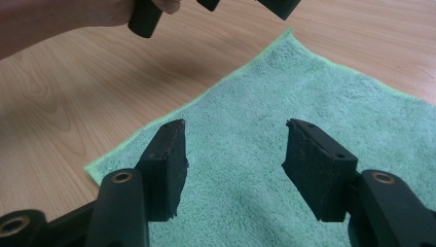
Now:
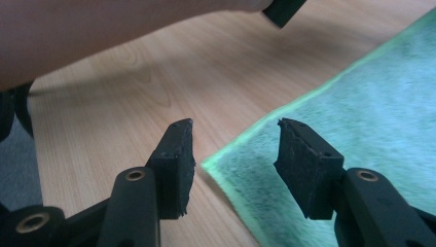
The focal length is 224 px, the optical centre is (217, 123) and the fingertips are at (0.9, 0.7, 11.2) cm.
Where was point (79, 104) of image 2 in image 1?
out of view
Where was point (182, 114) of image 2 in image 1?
[79, 136]
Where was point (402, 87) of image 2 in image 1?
[249, 97]
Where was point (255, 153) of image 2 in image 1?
[128, 156]
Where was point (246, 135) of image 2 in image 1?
[125, 142]
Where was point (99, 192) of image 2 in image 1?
out of view
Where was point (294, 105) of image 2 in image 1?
[168, 116]
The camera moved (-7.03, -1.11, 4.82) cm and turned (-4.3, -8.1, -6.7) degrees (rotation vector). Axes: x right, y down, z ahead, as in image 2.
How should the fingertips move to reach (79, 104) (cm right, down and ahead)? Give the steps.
Same point in image 1: out of view, so can't triangulate
Depth by eye: about 19.3 cm
Right of the camera = (x - centre x) * depth / focal length = (79 - 217) * 19.3 / 224 = -11.9 cm
Down from the camera = (y - centre y) * depth / focal length = (104 - 123) * 19.3 / 224 = -1.6 cm
Offset = (right, down, depth) - fingertips = (-11.9, -1.6, 19.3) - (0.9, 0.7, 11.2) = (-12.8, -2.3, 8.1) cm
Between the fingers? no
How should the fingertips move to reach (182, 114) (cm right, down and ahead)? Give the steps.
Same point in image 1: (79, 136)
Lens distortion: small
Without the rotation = (79, 136) rotated by (4.3, 8.1, 6.7) degrees = (120, 106)
Disparity in x = 120 - 182 = -62 px
Pixels from centre = 120 - 217 = -97 px
Depth = (focal length * move right - pixels from centre * move ahead) / disparity = (224 * (-7.03) - (-97) * 4.82) / (-62) = (-1574.72 - (-467.54)) / (-62) = -1107.18 / (-62) = 17.9 cm
Right of the camera = (x - centre x) * depth / focal length = (182 - 217) * 17.9 / 224 = -2.8 cm
Down from the camera = (y - centre y) * depth / focal length = (114 - 123) * 17.9 / 224 = -0.7 cm
Offset = (right, down, depth) - fingertips = (-2.8, -0.7, 17.9) - (0.9, 0.7, 11.2) = (-3.7, -1.4, 6.7) cm
Between the fingers? no
